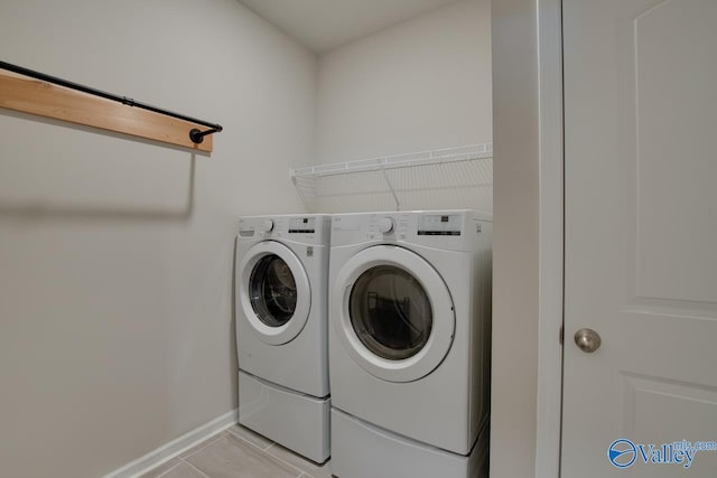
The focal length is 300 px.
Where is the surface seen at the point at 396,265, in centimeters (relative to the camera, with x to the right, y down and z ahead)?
(16, 11, 125)

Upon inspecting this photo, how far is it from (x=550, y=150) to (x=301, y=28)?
6.59 ft

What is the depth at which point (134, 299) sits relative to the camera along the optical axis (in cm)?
143

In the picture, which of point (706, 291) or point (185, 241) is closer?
point (706, 291)

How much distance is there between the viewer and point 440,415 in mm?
1143

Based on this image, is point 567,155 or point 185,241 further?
point 185,241

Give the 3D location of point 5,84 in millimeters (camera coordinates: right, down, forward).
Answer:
(-1220, -534, 1033)

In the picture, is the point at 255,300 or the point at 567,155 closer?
the point at 567,155

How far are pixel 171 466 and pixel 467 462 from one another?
1418 millimetres

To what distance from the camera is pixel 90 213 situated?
1.30 metres

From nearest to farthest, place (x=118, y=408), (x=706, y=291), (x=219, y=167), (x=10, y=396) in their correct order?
(x=706, y=291) → (x=10, y=396) → (x=118, y=408) → (x=219, y=167)

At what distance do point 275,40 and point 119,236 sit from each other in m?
1.68

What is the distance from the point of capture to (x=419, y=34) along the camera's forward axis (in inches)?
79.7

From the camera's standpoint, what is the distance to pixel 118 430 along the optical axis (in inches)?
54.3

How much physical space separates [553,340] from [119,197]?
1.86 m

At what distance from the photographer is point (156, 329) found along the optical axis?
1.51 m

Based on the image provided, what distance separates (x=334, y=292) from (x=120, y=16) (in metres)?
1.62

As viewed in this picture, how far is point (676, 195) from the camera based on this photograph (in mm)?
829

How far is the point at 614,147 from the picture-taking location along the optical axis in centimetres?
90

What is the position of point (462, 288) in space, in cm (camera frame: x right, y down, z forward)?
(38, 18, 110)

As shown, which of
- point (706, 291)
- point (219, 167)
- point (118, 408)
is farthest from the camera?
point (219, 167)

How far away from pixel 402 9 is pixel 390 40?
8.2 inches

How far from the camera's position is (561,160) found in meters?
0.96
